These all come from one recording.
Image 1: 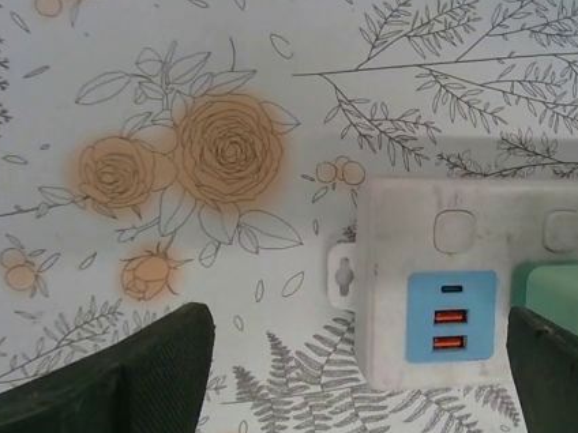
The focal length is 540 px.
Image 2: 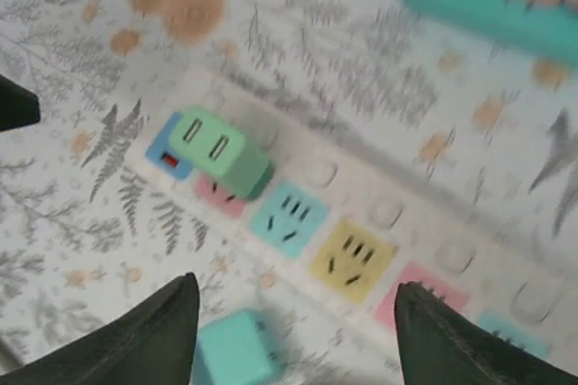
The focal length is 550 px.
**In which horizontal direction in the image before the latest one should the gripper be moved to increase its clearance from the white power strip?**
left

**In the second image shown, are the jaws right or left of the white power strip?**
left

